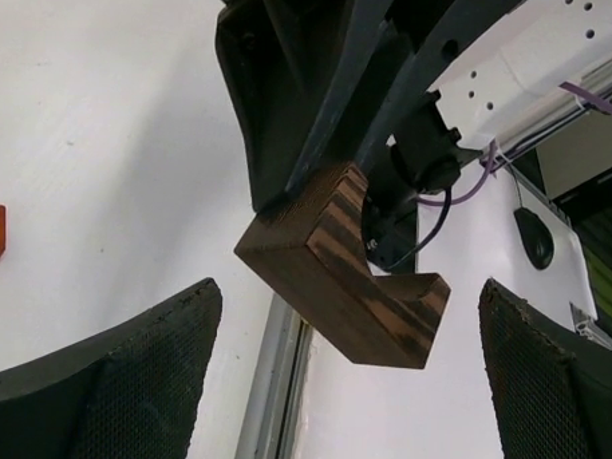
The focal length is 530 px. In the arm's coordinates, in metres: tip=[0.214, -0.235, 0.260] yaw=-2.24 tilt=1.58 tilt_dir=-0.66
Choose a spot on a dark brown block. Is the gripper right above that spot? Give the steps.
Dark brown block: at (306, 249)
Where the gripper would land: (345, 286)
Error right in the picture ≈ -0.023 m
Error up in the picture ≈ -0.007 m, ignoring height (the point only appears above the landing spot because of the viewpoint)
Picture right, in the arm's axes = (cos(yaw), sin(yaw)) = (cos(-2.24), sin(-2.24)) = (-0.620, -0.784)
Picture up, in the arm's axes = (-sin(yaw), cos(yaw)) = (0.784, -0.620)
Move = error right × picture right + error up × picture up = -0.023 × (-0.620, -0.784) + (-0.007) × (0.784, -0.620) = (0.009, 0.022) m
New position = tip + move = (0.214, -0.235) + (0.009, 0.022) = (0.223, -0.213) m
Distance to move = √(0.009² + 0.022²) = 0.024 m
Lined up (within 0.02 m)? 0.024 ≥ 0.02, so no
